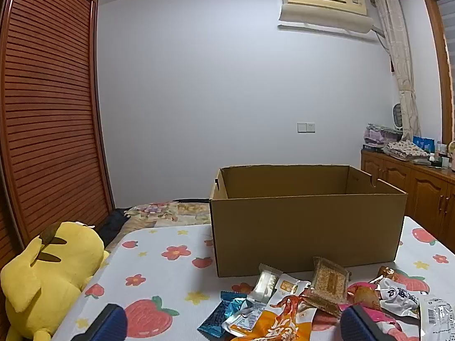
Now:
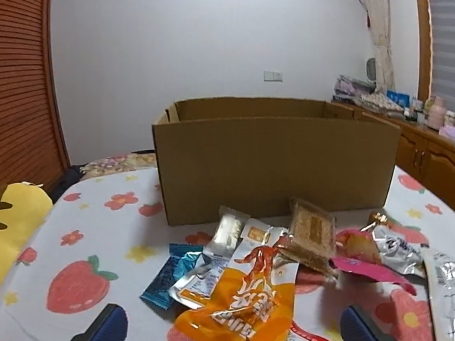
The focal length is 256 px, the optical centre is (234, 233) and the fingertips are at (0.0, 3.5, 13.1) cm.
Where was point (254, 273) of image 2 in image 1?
[283, 315]
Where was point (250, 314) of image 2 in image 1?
out of view
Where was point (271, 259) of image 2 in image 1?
[296, 305]
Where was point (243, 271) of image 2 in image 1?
[275, 313]
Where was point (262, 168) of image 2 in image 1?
[293, 234]
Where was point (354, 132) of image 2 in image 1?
[368, 203]
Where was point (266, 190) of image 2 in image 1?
[295, 251]
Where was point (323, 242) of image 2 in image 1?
[337, 292]
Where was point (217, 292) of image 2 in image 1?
[257, 326]
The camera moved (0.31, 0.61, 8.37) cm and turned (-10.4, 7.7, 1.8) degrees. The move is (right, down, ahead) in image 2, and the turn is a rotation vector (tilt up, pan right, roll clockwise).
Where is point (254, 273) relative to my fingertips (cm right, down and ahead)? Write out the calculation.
In image 1: (283, 315)
Lens distortion: small
With the camera's turn undone = (283, 315) rotated by (10.4, -7.7, -1.8) degrees = (248, 264)
Disparity in y = 264 - 273 = -9 px, too small to triangulate
Depth by eye ≈ 20.5 cm
Right of the camera = (x - centre x) · depth / focal length = (254 - 234) · 20.5 / 256 = 1.6 cm
Down from the camera = (y - centre y) · depth / focal length = (273 - 233) · 20.5 / 256 = 3.2 cm
From the fingertips = (right, down, depth) - fingertips = (1.6, 3.2, 20.5) - (0.0, 3.5, 13.1) = (1.6, -0.3, 7.4) cm
Would closing now pinch that exact spot? no
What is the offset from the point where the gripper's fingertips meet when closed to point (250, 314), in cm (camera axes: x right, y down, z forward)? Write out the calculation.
In image 1: out of view, so can't triangulate
Depth by eye ≈ 15.9 cm
Right of the camera ≈ 1.0 cm
Down from the camera ≈ 5.2 cm
From the fingertips = (right, down, depth) - fingertips = (1.0, 5.2, 15.9) - (0.0, 3.5, 13.1) = (1.0, 1.7, 2.8) cm
Would closing now pinch that exact spot? no
